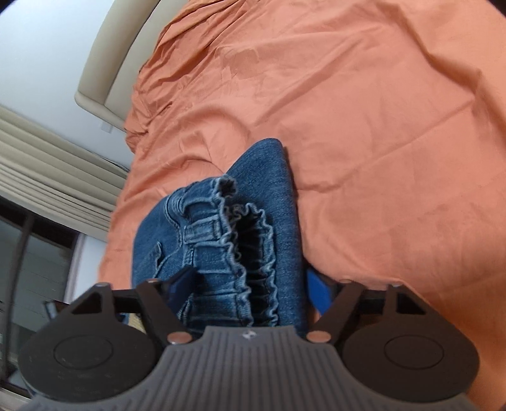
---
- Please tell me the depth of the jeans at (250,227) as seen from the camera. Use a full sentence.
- The distance from the camera to the jeans at (250,227) is 5.7 inches.
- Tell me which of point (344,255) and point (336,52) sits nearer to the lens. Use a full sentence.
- Of point (344,255) and point (336,52), the camera is closer to point (344,255).
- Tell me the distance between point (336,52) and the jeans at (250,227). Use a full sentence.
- In the real scene, point (336,52) and the jeans at (250,227) are separated by 6.8 inches, point to point.
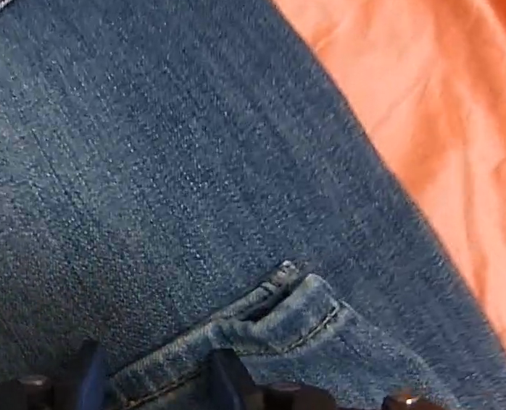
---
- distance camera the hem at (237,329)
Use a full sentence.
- Seen from the camera, the hem at (237,329) lies at a depth of 5.8 inches.
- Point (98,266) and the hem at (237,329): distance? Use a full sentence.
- The 3D distance between point (98,266) and the hem at (237,329) comes to 1.7 inches.
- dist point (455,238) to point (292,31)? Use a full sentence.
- A straight line from point (455,238) to point (292,31) would be 4.0 inches long.
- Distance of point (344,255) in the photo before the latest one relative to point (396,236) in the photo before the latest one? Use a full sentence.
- distance from point (396,236) in the photo before the latest one to point (344,255) in the photo before the latest one is roughly 1.2 inches
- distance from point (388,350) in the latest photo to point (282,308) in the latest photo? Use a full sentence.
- The 3D distance between point (388,350) in the latest photo and point (282,308) in the latest photo comes to 1.5 inches.
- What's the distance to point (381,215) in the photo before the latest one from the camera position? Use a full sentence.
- Looking through the camera, point (381,215) in the photo before the latest one is about 4.2 inches away.
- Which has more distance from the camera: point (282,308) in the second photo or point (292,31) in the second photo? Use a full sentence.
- Given point (292,31) in the second photo and point (282,308) in the second photo, the farther one from the lens is point (292,31) in the second photo.
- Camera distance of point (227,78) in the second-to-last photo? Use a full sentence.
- From where the picture was taken, point (227,78) in the second-to-last photo is about 14.5 inches away.
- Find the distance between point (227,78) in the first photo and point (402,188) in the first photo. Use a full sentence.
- The vector from point (227,78) in the first photo to point (402,188) in the first photo has a length of 14.6 inches.
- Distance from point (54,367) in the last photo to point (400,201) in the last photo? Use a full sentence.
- The straight-line distance between point (400,201) in the last photo and point (54,367) in the last photo is 5.0 inches.
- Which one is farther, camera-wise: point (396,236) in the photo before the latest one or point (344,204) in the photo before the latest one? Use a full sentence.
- Between point (396,236) in the photo before the latest one and point (344,204) in the photo before the latest one, the object deeper in the scene is point (344,204) in the photo before the latest one.
